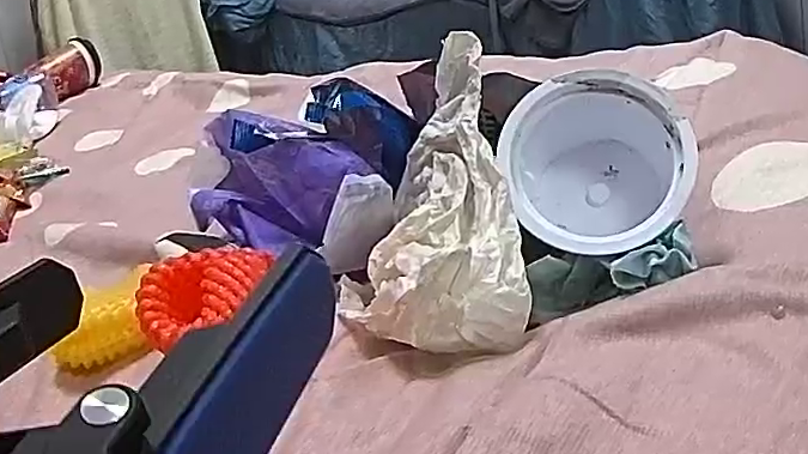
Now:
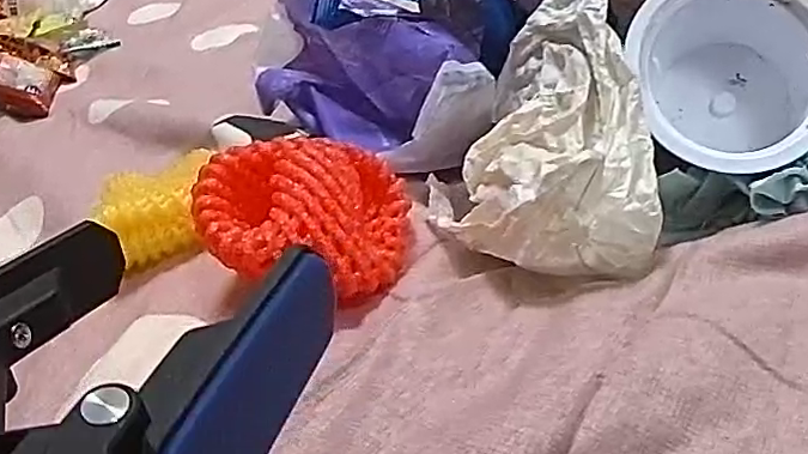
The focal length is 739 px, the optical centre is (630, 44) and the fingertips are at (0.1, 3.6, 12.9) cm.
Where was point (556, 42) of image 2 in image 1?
[442, 152]
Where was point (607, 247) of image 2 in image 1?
[482, 325]
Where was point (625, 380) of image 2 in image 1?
[486, 431]
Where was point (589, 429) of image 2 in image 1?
out of view
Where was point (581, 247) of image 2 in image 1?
[458, 326]
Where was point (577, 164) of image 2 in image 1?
[446, 256]
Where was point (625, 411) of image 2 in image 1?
out of view
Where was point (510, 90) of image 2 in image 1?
[409, 196]
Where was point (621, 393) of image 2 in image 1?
[483, 441]
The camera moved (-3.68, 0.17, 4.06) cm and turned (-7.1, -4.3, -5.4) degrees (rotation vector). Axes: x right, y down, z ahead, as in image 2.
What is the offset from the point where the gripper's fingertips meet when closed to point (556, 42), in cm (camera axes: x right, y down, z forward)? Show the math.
Match in image 1: (442, 152)
Lens distortion: too large to triangulate
Estimated depth ≈ 33.8 cm
Right of the camera = (x − centre x) × depth ÷ focal length = (556 − 630) × 33.8 ÷ 739 = -3.4 cm
Down from the camera = (y − centre y) × depth ÷ focal length = (42 − 44) × 33.8 ÷ 739 = -0.1 cm
Offset = (right, down, depth) − fingertips = (-3.4, -0.1, 33.8) − (0.1, 3.6, 12.9) = (-3.5, -3.7, 20.9) cm
Would closing now pinch that exact spot? no
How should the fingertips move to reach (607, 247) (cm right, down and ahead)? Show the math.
Match in image 1: (482, 325)
Lens distortion: too large to triangulate
Estimated depth ≈ 23.7 cm
Right of the camera ≈ -0.8 cm
Down from the camera ≈ 6.7 cm
Offset = (right, down, depth) − fingertips = (-0.8, 6.7, 23.7) − (0.1, 3.6, 12.9) = (-0.9, 3.1, 10.8) cm
Would closing now pinch that exact spot? no
